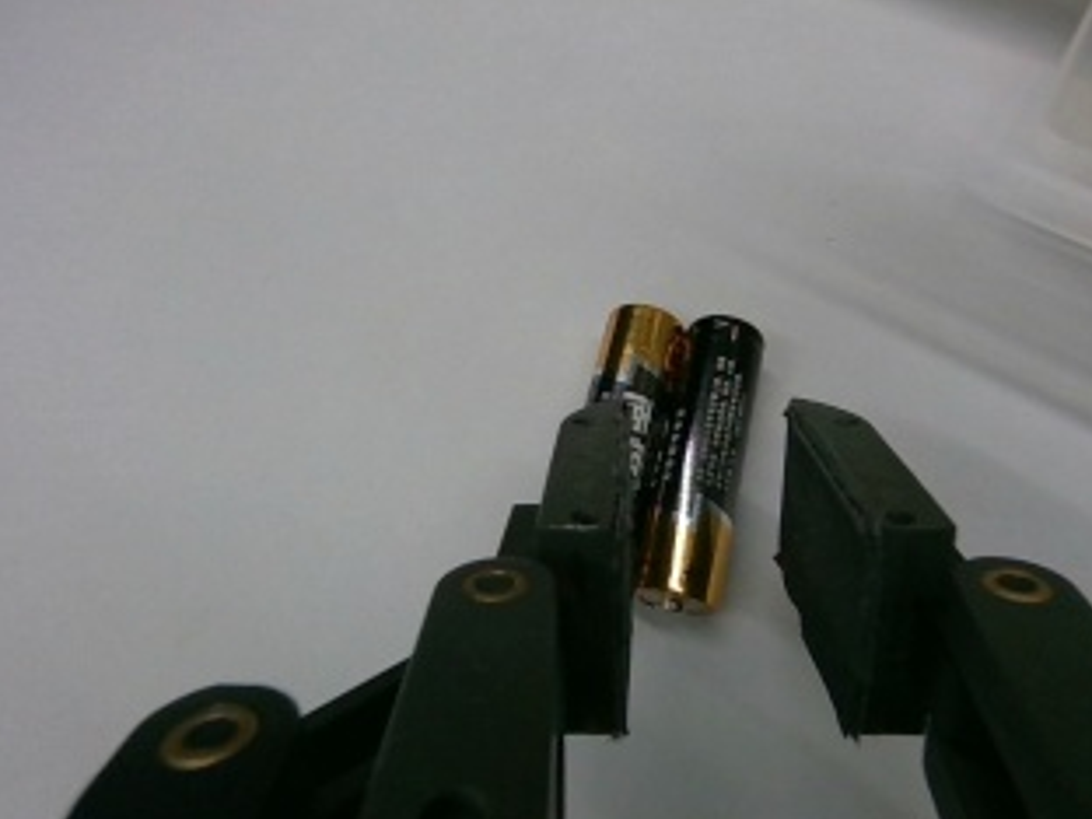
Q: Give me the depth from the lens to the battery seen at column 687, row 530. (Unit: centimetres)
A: 11.8 cm.
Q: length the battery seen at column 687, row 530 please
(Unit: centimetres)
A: Around 5.1 cm, longest side.
